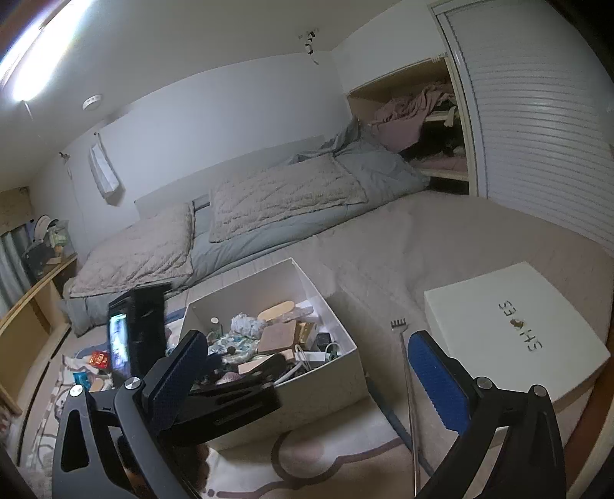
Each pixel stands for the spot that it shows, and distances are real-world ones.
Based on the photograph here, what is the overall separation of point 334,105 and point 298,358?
1452 millimetres

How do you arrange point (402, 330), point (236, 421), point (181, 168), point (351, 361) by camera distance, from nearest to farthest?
point (236, 421) → point (351, 361) → point (402, 330) → point (181, 168)

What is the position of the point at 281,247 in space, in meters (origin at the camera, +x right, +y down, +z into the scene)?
(-0.110, -0.065, 0.928)

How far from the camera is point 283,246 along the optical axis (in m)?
0.93

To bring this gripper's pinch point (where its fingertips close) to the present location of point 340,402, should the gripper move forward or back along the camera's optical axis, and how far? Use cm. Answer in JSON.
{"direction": "forward", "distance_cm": 15.2}

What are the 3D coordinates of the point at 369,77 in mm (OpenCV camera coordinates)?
(326, -1003, 948)

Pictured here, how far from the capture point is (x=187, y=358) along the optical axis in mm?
85

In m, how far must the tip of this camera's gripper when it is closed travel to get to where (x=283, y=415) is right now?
0.21

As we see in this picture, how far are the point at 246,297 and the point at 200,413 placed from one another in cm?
41.1

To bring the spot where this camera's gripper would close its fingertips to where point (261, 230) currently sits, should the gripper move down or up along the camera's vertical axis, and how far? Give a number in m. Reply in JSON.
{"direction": "up", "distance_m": 0.170}

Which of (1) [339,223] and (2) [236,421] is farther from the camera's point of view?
(1) [339,223]

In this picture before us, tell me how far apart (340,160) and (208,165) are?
0.72 metres

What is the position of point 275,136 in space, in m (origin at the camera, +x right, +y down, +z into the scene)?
(-0.192, -0.727, 1.202)

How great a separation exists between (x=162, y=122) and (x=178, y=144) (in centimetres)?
17.4

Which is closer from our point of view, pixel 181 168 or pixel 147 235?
pixel 147 235

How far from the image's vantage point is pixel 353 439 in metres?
0.24

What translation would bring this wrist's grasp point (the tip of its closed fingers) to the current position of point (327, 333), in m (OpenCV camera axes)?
(0.031, 0.085, 0.273)

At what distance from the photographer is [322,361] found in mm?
366

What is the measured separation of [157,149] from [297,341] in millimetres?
1256

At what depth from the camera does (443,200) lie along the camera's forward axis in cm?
84.9

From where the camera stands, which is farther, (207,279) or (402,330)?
(207,279)

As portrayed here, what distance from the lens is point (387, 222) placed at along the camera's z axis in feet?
2.76

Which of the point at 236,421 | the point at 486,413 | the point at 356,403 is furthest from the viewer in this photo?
the point at 356,403

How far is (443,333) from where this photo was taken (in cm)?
31.1

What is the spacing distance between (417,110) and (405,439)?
1227mm

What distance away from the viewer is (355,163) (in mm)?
1112

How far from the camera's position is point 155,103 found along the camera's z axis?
0.87 metres
